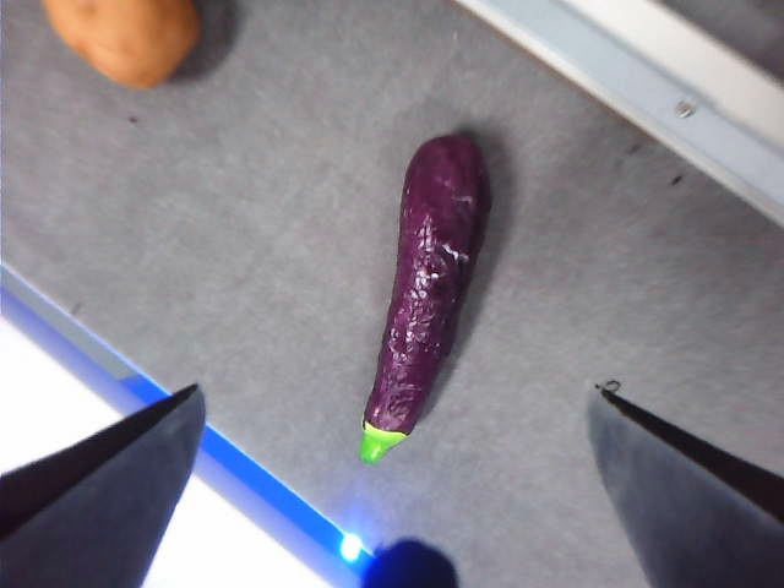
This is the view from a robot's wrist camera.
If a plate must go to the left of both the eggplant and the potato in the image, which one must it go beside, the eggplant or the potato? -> The potato
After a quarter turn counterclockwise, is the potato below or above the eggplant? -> Below
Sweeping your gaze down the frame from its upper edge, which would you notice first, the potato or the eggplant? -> The potato
